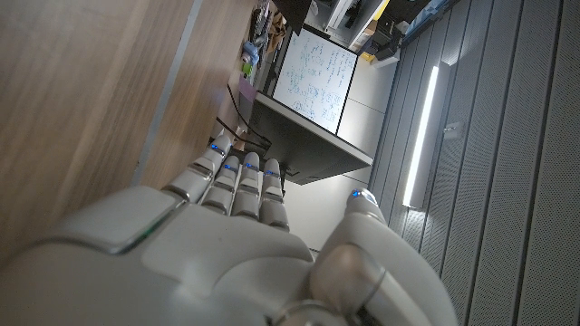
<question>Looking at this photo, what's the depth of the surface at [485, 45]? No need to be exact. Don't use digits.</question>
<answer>One hundred fifty-three centimetres</answer>
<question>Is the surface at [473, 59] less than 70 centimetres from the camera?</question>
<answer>No</answer>
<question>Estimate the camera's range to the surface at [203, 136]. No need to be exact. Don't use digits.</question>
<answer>Forty-three centimetres</answer>
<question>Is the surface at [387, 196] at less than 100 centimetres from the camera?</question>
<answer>No</answer>
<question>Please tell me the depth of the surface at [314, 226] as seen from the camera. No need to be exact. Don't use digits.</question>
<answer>Two hundred thirty-two centimetres</answer>
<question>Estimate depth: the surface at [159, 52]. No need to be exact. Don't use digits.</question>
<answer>Twenty centimetres</answer>
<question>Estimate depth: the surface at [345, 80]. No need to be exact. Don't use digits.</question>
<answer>Two hundred eleven centimetres</answer>
